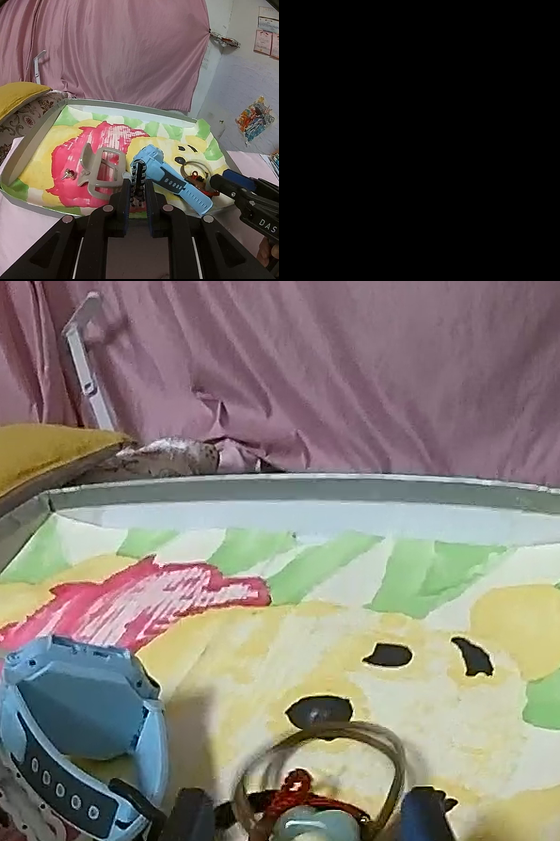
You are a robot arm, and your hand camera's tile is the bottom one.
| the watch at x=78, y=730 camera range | 17 cm. |
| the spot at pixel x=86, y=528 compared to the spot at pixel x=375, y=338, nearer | The spot at pixel x=86, y=528. |
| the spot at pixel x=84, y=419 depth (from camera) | 138 cm. |
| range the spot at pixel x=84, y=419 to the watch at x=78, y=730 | 135 cm. |
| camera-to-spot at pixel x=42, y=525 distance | 37 cm. |
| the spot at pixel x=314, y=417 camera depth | 127 cm. |
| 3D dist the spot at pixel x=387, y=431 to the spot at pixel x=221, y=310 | 45 cm. |
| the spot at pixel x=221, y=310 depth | 119 cm. |
